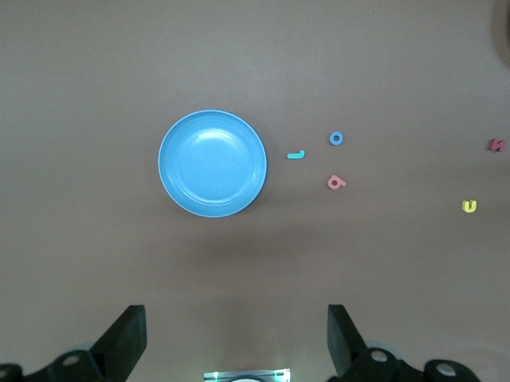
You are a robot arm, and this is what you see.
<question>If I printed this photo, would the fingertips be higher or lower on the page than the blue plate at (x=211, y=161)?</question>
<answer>Lower</answer>
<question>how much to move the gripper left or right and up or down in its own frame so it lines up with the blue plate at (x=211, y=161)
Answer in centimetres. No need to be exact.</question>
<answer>Left by 8 cm / up by 9 cm</answer>
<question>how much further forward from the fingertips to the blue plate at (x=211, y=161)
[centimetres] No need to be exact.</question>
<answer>~43 cm</answer>
